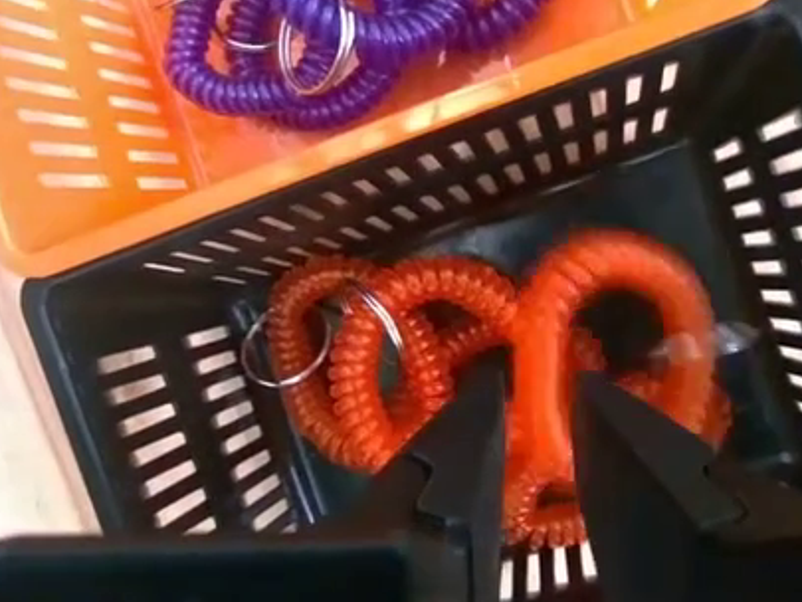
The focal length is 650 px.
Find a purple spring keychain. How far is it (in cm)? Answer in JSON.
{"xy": [317, 94], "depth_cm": 14.8}
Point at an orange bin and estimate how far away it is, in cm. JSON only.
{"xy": [98, 161], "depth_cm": 14.6}
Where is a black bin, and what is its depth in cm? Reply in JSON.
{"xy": [696, 147], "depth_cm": 15.3}
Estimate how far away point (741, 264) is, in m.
0.153
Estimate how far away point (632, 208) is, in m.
0.159
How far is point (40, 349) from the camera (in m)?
0.126
